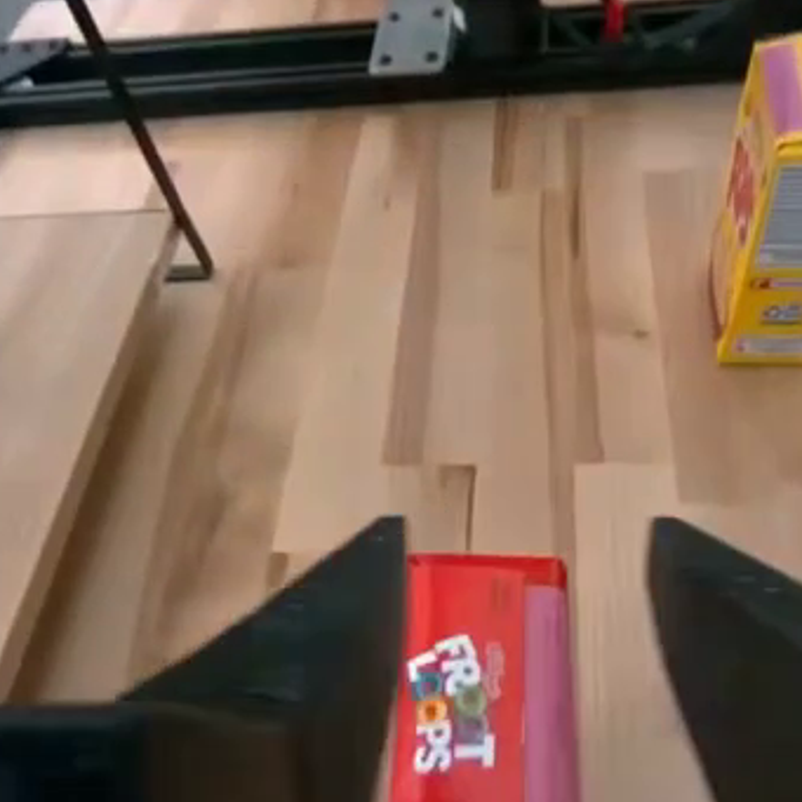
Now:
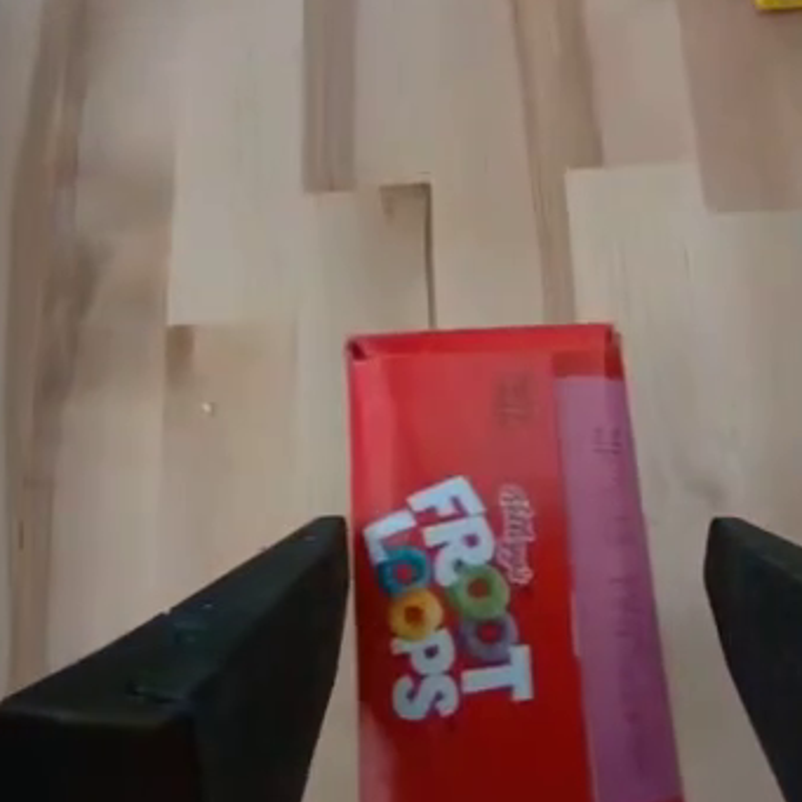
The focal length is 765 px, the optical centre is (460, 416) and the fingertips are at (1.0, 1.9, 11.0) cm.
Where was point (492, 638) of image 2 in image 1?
[474, 728]
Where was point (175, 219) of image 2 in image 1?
[288, 475]
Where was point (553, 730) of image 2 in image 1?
[504, 785]
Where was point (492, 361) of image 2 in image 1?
[491, 572]
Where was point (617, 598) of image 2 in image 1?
[553, 719]
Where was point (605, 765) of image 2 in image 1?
out of view
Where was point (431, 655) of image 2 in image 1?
[438, 735]
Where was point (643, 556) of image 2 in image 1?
[569, 691]
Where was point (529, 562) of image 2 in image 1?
[500, 687]
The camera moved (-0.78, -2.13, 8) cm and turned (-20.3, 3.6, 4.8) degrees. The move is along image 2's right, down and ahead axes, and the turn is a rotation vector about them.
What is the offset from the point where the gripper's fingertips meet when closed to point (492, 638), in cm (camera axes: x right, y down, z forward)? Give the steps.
In image 1: (474, 728)
Lens distortion: small
Without the rotation = (474, 728) rotated by (20.3, -3.6, -4.8) degrees = (439, 441)
Shift in y = 441 - 638 = -197 px
Pixels from centre = 441 - 416 = 25 px
Depth = (focal length * move down - pixels from centre * move ahead) / shift = (765 * (-2.13) - 25 * 8) / (-197) = (-1629.45 - 200) / (-197) = -1829.45 / (-197) = 9.3 cm
Right of the camera = (x - centre x) * depth / focal length = (492 - 460) * 9.3 / 765 = 0.4 cm
Down from the camera = (y - centre y) * depth / focal length = (638 - 416) * 9.3 / 765 = 2.7 cm
From the fingertips = (right, down, depth) - fingertips = (0.4, 2.7, 9.3) - (1.0, 1.9, 11.0) = (-0.6, 0.8, -1.7) cm
Between the fingers? yes
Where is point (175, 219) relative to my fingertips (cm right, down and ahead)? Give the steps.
In image 1: (288, 475)
Lens distortion: small
Without the rotation = (288, 475) rotated by (20.3, -3.6, -4.8) degrees = (224, 215)
Shift in x = 224 - 175 = 49 px
Pixels from centre = 224 - 460 = -236 px
Depth = (focal length * move right - pixels from centre * move ahead) / shift = (765 * (-0.78) - (-236) * 8) / 49 = (-596.7 - (-1888)) / 49 = 1291.3 / 49 = 26.4 cm
Right of the camera = (x - centre x) * depth / focal length = (175 - 460) * 26.4 / 765 = -9.8 cm
Down from the camera = (y - centre y) * depth / focal length = (219 - 416) * 26.4 / 765 = -6.8 cm
From the fingertips = (right, down, depth) - fingertips = (-9.8, -6.8, 26.4) - (1.0, 1.9, 11.0) = (-10.8, -8.7, 15.4) cm
Between the fingers? no
